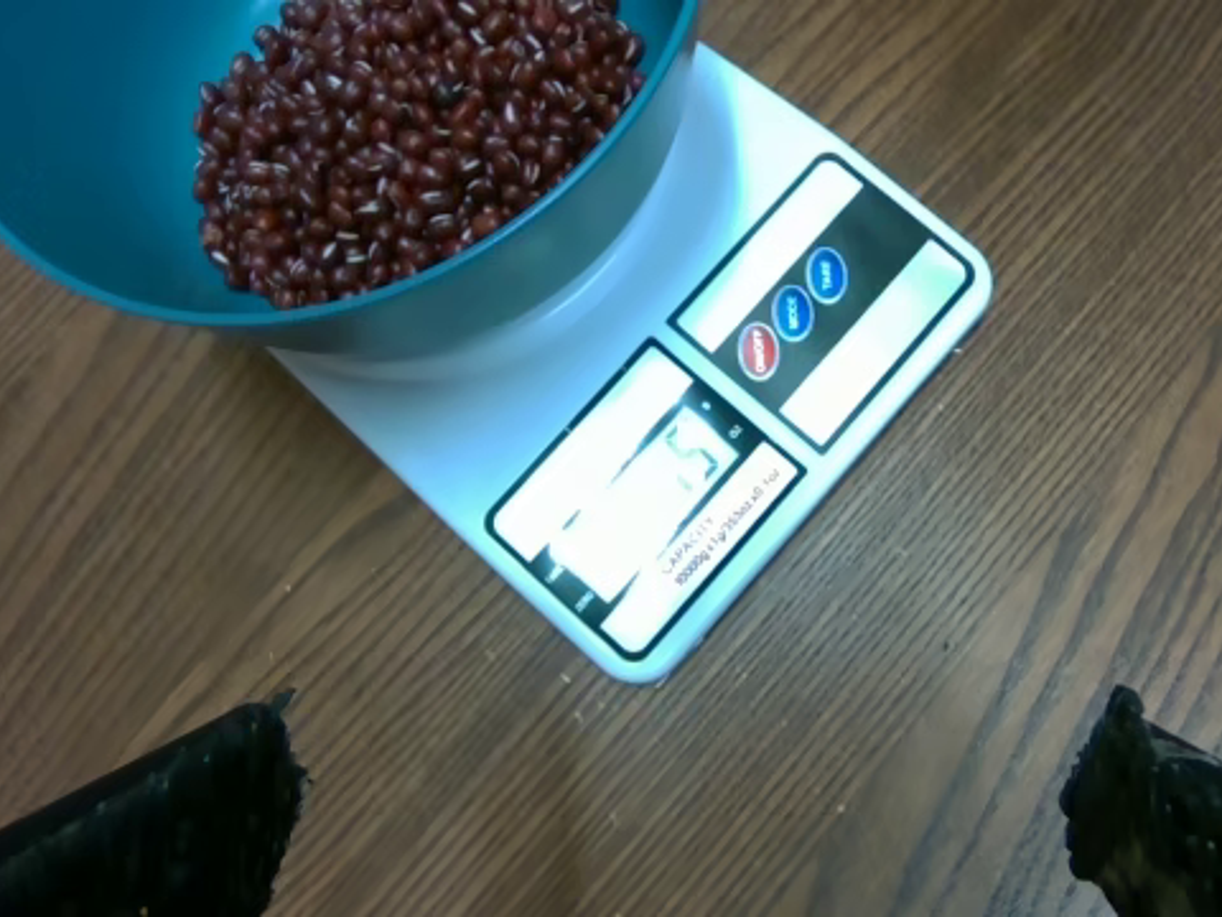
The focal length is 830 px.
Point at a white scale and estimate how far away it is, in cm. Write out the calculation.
Position in the image: (627, 441)
Opposite edges: (458, 531), (830, 133)
Size in the image = sqrt((830 - 458)**2 + (531 - 133)**2) = 545 px
True size ~ 15.1 cm
Distance = focal length * true size / size in the image = 830 * 15.1 / 545 = 23.0 cm
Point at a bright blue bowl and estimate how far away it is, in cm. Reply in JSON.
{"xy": [62, 77], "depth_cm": 19.5}
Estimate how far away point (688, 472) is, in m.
0.219
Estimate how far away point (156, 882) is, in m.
0.074
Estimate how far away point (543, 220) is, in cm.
15.0
